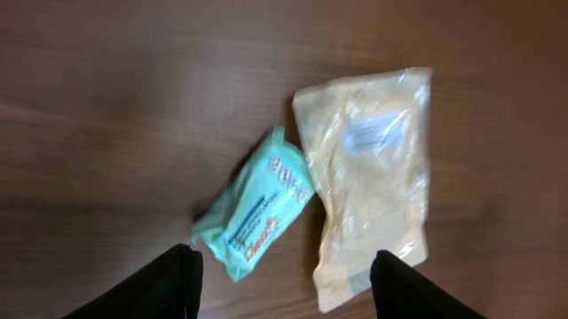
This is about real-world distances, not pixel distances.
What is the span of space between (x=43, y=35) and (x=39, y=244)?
151mm

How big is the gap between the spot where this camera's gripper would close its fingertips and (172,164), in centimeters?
17.7

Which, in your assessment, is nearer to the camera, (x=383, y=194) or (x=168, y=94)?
(x=168, y=94)

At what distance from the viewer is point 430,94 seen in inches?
13.48

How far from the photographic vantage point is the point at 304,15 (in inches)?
10.53

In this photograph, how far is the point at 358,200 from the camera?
281mm

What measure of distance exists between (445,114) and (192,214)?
31.8 centimetres

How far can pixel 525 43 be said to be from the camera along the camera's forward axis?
1.302 feet

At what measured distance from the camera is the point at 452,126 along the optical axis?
364 millimetres

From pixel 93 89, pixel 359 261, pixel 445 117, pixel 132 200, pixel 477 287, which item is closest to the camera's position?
pixel 93 89

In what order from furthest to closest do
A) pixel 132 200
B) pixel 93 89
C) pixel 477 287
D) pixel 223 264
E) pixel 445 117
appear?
1. pixel 477 287
2. pixel 445 117
3. pixel 223 264
4. pixel 132 200
5. pixel 93 89

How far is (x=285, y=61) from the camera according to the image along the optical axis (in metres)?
0.267

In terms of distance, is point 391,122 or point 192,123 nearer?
point 192,123

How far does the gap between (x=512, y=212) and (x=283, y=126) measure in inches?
16.18

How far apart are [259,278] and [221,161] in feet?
0.416

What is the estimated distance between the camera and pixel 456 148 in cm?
37.4

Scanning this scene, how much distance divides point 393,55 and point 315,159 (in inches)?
6.07

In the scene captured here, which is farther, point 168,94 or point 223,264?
point 223,264

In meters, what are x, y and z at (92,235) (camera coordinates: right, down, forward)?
(-0.153, 0.060, 0.227)

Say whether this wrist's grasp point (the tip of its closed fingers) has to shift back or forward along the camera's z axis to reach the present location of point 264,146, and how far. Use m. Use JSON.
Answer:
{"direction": "forward", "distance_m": 0.158}

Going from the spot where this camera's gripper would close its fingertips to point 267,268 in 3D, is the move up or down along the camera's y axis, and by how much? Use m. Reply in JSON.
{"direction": "down", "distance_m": 0.077}

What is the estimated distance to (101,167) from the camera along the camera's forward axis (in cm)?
22.2

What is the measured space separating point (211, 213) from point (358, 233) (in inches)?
5.73

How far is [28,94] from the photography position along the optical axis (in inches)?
7.82

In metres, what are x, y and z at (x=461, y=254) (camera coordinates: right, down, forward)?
(0.254, 0.136, 0.412)

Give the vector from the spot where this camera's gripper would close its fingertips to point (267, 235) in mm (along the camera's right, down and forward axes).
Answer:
(-15, 34, 166)

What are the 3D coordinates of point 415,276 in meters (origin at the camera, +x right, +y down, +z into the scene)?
(0.033, 0.030, 0.073)
